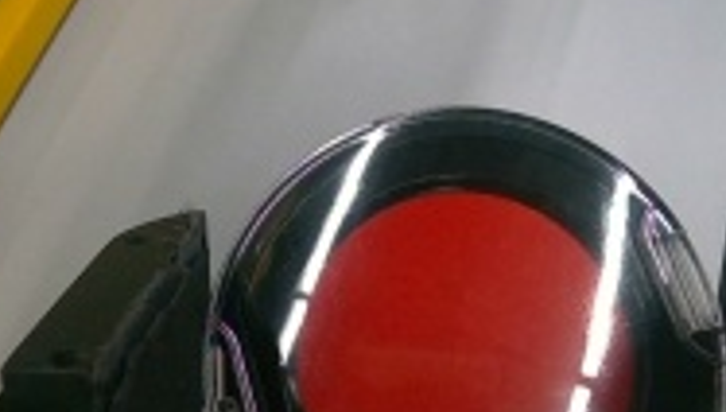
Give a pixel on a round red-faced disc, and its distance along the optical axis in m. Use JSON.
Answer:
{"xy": [463, 359], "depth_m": 0.082}

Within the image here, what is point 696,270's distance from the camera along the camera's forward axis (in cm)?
8.5

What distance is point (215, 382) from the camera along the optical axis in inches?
3.25

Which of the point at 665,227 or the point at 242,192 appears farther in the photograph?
the point at 242,192

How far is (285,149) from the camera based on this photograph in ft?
0.806

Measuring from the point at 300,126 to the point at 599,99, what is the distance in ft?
0.297

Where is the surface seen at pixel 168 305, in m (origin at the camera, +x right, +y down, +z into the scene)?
(-0.019, 0.010, 0.083)

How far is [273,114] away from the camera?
0.250 m

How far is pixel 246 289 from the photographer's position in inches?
3.35

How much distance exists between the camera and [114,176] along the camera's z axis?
0.242m

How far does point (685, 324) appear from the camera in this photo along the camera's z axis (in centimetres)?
8.3

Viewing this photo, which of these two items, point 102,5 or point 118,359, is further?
point 102,5

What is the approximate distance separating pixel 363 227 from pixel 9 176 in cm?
18.5

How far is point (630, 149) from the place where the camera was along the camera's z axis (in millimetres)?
247

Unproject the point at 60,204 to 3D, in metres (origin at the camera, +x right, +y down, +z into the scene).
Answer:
(-0.084, 0.000, 0.238)

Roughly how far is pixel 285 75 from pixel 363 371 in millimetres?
184

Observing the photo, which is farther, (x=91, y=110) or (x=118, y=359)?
(x=91, y=110)
